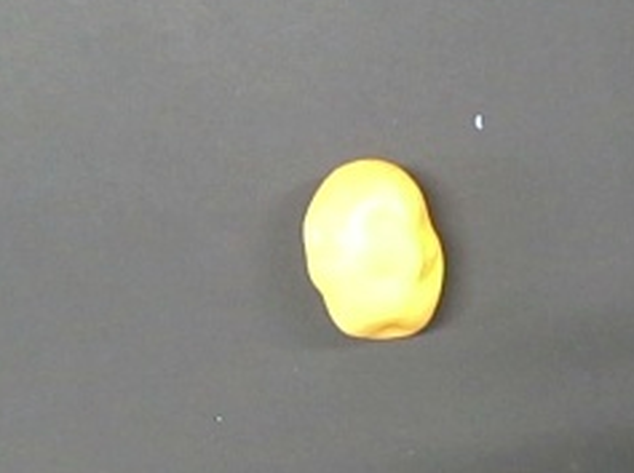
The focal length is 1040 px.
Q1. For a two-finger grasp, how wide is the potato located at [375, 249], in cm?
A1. about 6.7 centimeters

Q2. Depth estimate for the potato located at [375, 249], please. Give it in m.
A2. about 0.511 meters

